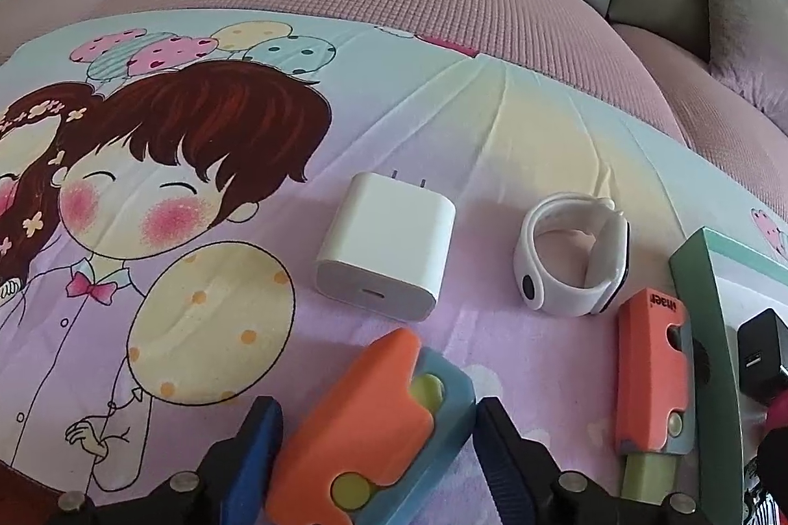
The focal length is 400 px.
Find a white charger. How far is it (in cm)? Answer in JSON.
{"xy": [386, 257], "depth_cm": 12.8}
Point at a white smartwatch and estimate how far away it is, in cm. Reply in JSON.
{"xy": [571, 263], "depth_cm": 16.7}
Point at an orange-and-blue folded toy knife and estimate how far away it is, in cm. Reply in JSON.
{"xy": [370, 451], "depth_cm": 10.1}
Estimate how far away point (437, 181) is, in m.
0.176
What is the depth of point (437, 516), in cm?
11.4
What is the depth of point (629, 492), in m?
0.118
